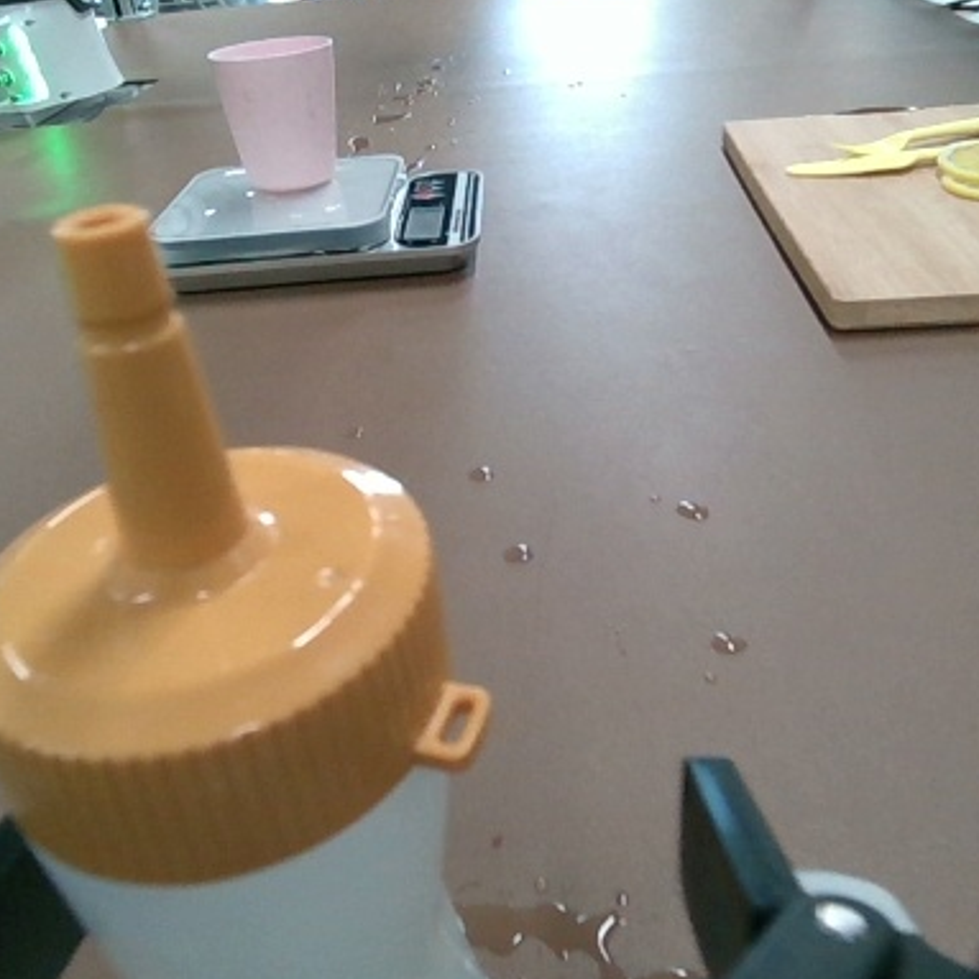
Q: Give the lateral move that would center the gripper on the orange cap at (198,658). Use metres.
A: left: 0.016 metres
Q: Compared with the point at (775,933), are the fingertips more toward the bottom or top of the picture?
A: top
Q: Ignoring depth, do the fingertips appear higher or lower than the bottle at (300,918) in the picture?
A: higher
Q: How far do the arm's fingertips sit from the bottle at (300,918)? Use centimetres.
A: 6.0 centimetres
